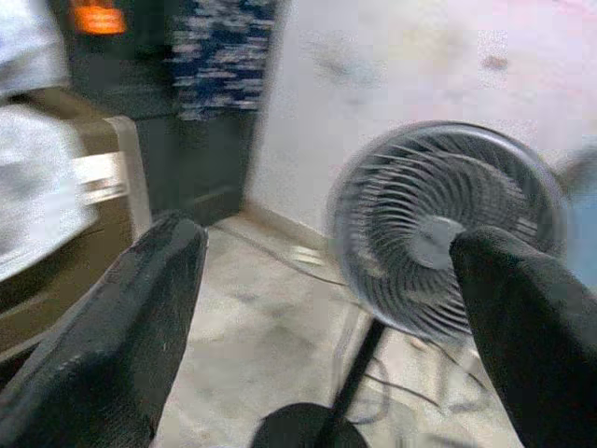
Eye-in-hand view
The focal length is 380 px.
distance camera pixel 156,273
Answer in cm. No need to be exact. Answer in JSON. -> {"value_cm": 7}
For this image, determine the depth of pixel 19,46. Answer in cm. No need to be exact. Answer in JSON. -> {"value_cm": 41}
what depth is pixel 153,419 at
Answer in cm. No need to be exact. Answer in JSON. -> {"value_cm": 7}
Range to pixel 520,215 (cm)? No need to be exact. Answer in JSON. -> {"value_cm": 41}
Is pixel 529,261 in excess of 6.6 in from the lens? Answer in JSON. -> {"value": false}
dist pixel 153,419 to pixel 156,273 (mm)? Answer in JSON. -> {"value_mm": 28}
